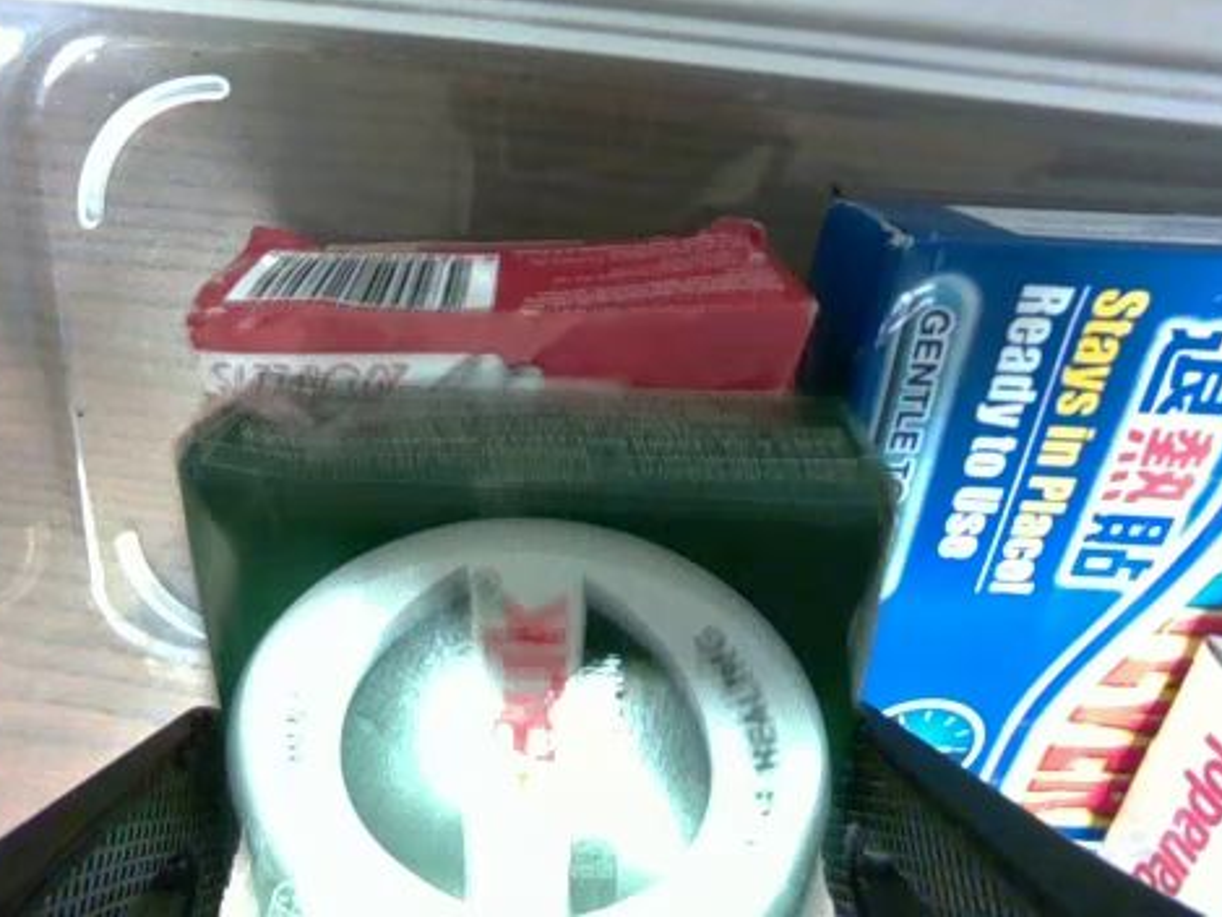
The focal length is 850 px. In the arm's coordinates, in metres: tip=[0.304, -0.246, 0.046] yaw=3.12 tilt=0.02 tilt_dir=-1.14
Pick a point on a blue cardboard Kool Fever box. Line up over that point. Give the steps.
Blue cardboard Kool Fever box: pixel (1079, 355)
Where the gripper would land: (502, 749)
Error right in the picture ≈ 0.063 m
Error up in the picture ≈ 0.041 m
Picture right, in the arm's axes = (cos(yaw), sin(yaw)) = (cos(3.12), sin(3.12)) = (-1.000, 0.022)
Picture up, in the arm's axes = (-sin(yaw), cos(yaw)) = (-0.022, -1.000)
Move = error right · picture right + error up · picture up = 0.063 · (-1.000, 0.022) + 0.041 · (-0.022, -1.000) = (-0.064, -0.040) m
Target = tip + move = (0.304, -0.246) + (-0.064, -0.040) = (0.240, -0.286) m
Distance to move = √((-0.064)² + (-0.040)²) = 0.075 m
Lined up already (within 0.02 m)? 0.075 ≥ 0.02, so no
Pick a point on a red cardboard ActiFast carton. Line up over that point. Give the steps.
Red cardboard ActiFast carton: pixel (673, 313)
Where the gripper would land: (502, 749)
Error right in the picture ≈ 0.017 m
Error up in the picture ≈ 0.046 m
Picture right, in the arm's axes = (cos(yaw), sin(yaw)) = (cos(3.12), sin(3.12)) = (-1.000, 0.022)
Picture up, in the arm's axes = (-sin(yaw), cos(yaw)) = (-0.022, -1.000)
Move = error right · picture right + error up · picture up = 0.017 · (-1.000, 0.022) + 0.046 · (-0.022, -1.000) = (-0.018, -0.046) m
Target = tip + move = (0.304, -0.246) + (-0.018, -0.046) = (0.286, -0.292) m
Distance to move = √((-0.018)² + (-0.046)²) = 0.049 m
Lined up already (within 0.02 m)? 0.049 ≥ 0.02, so no
